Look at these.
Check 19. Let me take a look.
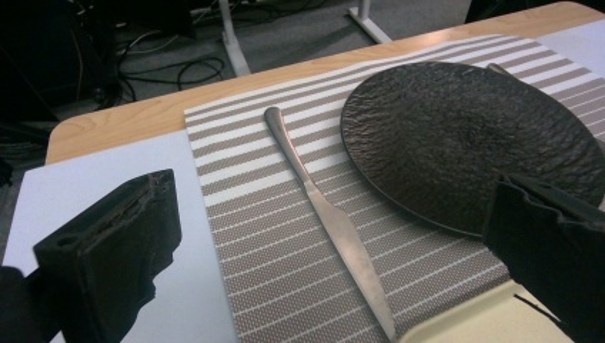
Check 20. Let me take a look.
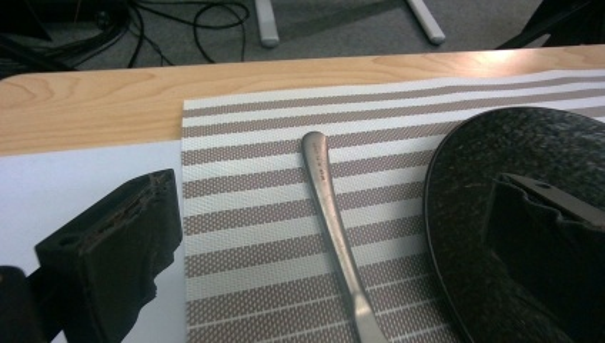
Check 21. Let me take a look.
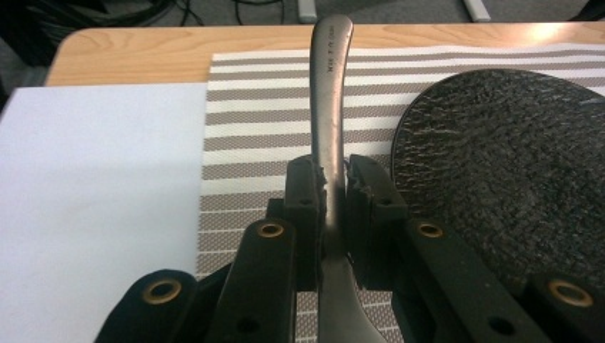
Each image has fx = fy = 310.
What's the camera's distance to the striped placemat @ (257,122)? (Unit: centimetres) about 23.2 cm
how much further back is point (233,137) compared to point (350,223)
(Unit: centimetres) about 13.5 cm
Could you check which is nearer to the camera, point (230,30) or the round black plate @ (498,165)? the round black plate @ (498,165)
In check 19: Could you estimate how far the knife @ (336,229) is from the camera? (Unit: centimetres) about 23.0 cm
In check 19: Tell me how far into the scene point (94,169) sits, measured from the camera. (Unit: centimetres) about 27.5 cm
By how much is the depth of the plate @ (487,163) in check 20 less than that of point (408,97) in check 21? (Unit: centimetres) 5.5 cm
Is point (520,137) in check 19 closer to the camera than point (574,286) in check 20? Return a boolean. false
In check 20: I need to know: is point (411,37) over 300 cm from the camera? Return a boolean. false
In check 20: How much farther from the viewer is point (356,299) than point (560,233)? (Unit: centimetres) about 9.0 cm
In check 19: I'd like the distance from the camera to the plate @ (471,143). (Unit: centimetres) about 27.2 cm
